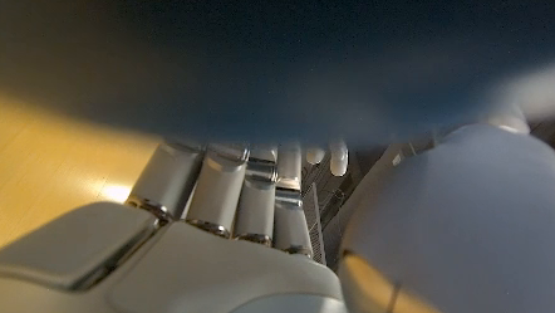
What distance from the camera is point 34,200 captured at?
376 millimetres

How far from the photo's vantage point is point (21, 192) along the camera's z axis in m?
0.350

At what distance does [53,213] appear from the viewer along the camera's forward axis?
42.6 cm

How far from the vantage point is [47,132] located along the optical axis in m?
0.375

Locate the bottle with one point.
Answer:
[320, 29]

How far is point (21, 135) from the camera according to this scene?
330mm
